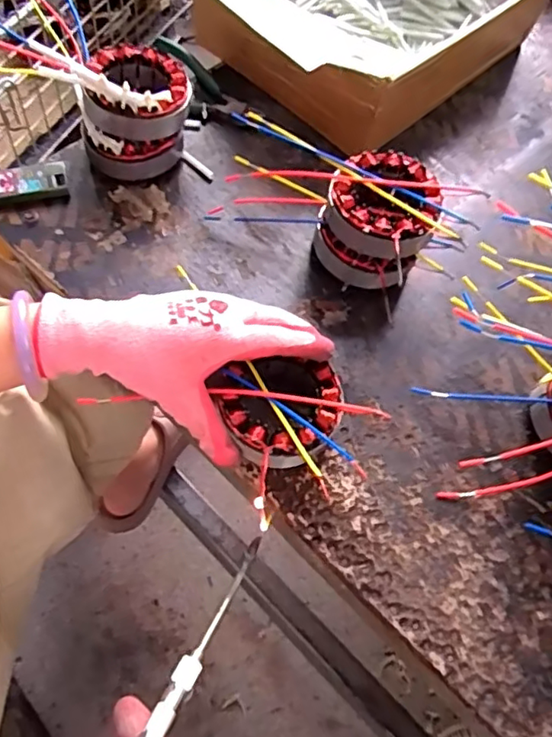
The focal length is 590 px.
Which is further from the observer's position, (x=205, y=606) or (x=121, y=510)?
(x=205, y=606)

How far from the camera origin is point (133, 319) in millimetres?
359

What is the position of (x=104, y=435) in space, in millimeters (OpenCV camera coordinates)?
(-164, 63, 555)

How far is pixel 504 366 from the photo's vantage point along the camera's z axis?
476 millimetres

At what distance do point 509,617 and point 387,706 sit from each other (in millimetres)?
400

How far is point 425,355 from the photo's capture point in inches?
18.55

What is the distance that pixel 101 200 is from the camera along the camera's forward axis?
0.503 m

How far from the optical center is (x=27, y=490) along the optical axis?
1.542 feet

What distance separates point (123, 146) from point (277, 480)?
0.299m

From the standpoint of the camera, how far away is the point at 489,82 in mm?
646

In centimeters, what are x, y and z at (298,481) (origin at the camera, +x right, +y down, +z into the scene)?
(1.5, 7.8, 41.2)

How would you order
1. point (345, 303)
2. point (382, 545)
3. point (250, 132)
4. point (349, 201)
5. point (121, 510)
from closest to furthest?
point (382, 545) < point (349, 201) < point (345, 303) < point (250, 132) < point (121, 510)

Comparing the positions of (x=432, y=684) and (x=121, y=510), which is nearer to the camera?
(x=121, y=510)

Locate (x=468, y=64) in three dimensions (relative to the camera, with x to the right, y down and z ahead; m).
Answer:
(0.192, -0.305, 0.585)

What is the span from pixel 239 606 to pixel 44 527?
0.473 m

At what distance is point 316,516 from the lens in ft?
1.325

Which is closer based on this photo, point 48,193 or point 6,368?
point 6,368

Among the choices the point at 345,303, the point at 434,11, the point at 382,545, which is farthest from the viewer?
the point at 434,11

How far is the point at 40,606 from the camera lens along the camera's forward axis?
861 millimetres

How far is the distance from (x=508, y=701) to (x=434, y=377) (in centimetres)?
21.6

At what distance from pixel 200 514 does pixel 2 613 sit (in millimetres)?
334

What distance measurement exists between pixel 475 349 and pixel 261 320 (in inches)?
7.65

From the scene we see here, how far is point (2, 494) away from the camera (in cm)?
45.4
